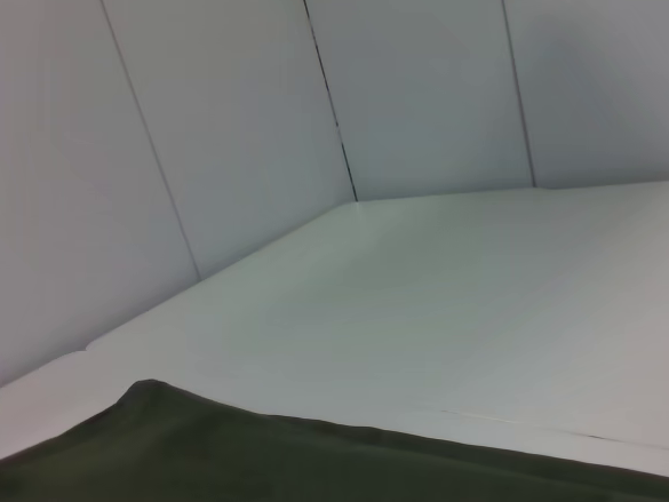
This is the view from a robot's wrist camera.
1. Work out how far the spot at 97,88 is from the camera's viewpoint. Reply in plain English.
It's 104.3 centimeters away.
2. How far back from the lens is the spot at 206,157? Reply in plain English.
Roughly 118.3 centimeters from the viewpoint.
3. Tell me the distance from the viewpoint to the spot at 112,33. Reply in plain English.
It's about 105.2 centimeters away.
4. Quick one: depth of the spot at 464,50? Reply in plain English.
Approximately 109.4 centimeters.
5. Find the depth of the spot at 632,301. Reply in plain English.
I'd estimate 64.7 centimeters.
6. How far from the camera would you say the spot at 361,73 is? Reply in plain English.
Somewhere near 126.3 centimeters.
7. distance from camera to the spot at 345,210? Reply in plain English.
Around 134.2 centimeters.
